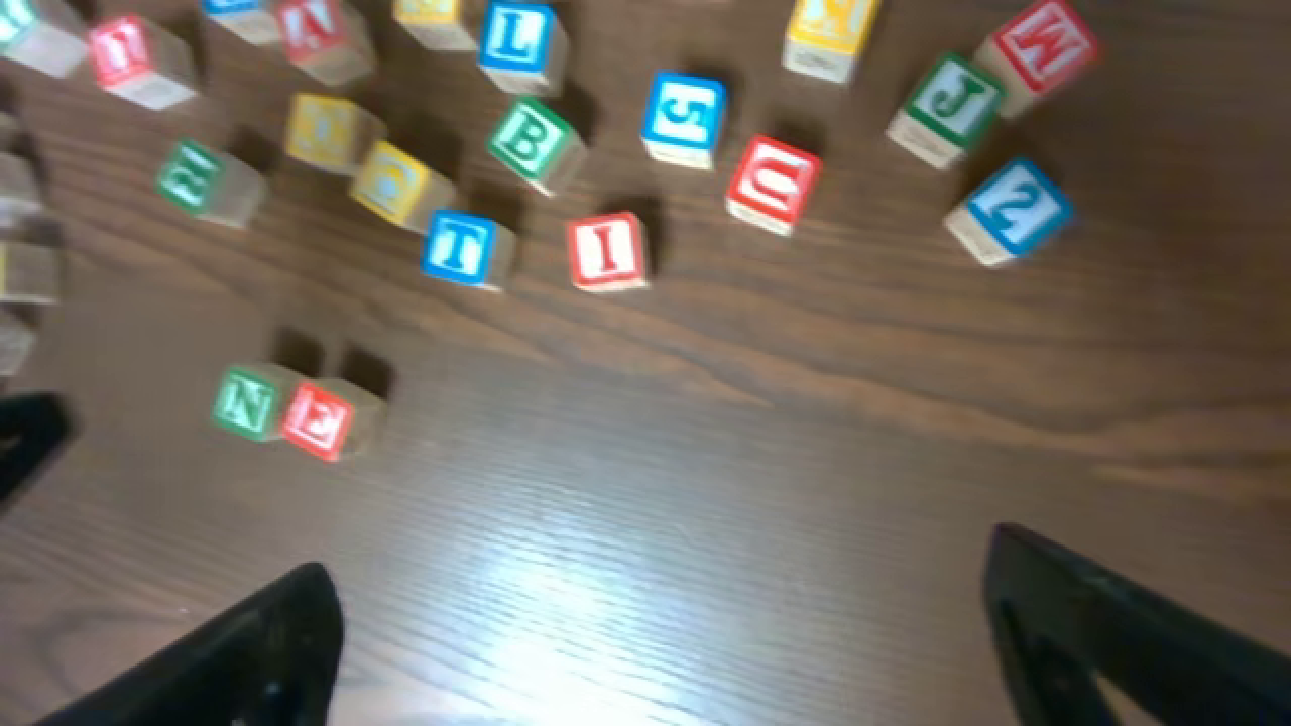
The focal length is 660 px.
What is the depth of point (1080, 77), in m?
0.28
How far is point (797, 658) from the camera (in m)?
0.30
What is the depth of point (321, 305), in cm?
33.9
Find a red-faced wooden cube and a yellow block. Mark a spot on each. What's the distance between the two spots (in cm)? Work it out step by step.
Red-faced wooden cube: at (146, 69), depth ≈ 31.9 cm
Yellow block: at (392, 182), depth ≈ 29.8 cm
Difference across the image ≈ 14.4 cm
Depth difference = 31.9 - 29.8 = 2.1 cm
Total distance = sqrt(difference across the image^2 + depth difference^2) = sqrt(14.4^2 + 2.1^2) = 14.6 cm
